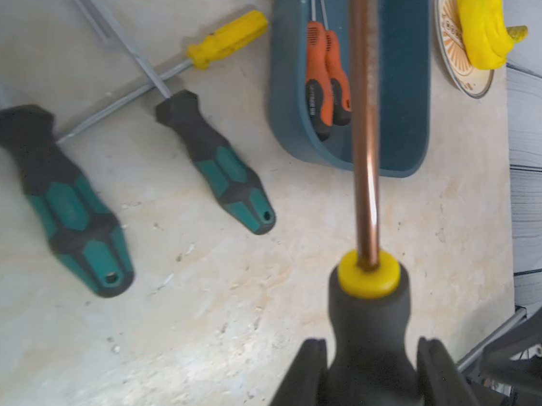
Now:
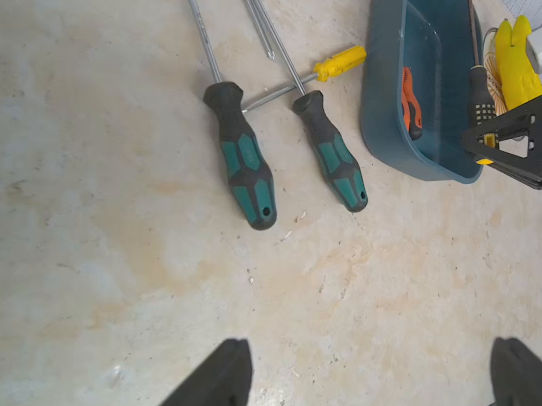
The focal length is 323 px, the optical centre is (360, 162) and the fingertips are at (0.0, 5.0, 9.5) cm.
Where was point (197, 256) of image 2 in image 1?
[20, 346]
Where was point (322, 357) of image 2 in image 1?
[232, 400]
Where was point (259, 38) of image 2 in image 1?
[83, 20]
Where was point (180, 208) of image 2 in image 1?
out of view
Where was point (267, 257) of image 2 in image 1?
[139, 314]
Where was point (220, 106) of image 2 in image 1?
[12, 144]
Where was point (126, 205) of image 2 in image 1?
out of view
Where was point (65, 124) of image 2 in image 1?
out of view
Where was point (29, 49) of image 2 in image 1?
out of view
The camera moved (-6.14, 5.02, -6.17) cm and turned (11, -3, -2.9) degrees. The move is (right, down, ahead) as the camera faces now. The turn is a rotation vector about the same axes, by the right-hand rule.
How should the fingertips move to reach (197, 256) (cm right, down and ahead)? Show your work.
In image 1: (20, 346)
Lens distortion: small
Without the rotation = (20, 346) rotated by (-11, 3, 2.9) degrees = (2, 406)
Shift in x = 2 - 197 = -195 px
Pixels from centre = 2 - 360 = -358 px
Depth = (focal length * move right - pixels from centre * move ahead) / shift = (323 * (-6.14) - (-358) * (-6.17)) / (-195) = (-1983.22 - 2208.86) / (-195) = -4192.08 / (-195) = 21.5 cm
Right of the camera ~ -10.9 cm
Down from the camera ~ 5.8 cm
From the fingertips = (right, down, depth) - fingertips = (-10.9, 5.8, 21.5) - (0.0, 5.0, 9.5) = (-10.9, 0.8, 12.0) cm
Is that point where the fingertips would close? no
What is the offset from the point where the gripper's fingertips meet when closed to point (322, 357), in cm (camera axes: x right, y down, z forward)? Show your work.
In image 1: (232, 400)
Lens distortion: small
Without the rotation = (232, 400) rotated by (-11, 3, 2.9) degrees = (215, 497)
Shift in y = 497 - 357 = 140 px
Pixels from centre = 497 - 162 = 335 px
Depth = (focal length * move down - pixels from centre * move ahead) / shift = (323 * 5.02 - 335 * (-6.17)) / 140 = (1621.46 - (-2066.95)) / 140 = 3688.41 / 140 = 26.3 cm
Right of the camera ~ -3.1 cm
Down from the camera ~ 14.8 cm
From the fingertips = (right, down, depth) - fingertips = (-3.1, 14.8, 26.3) - (0.0, 5.0, 9.5) = (-3.1, 9.8, 16.8) cm
Is that point where the fingertips would close? no
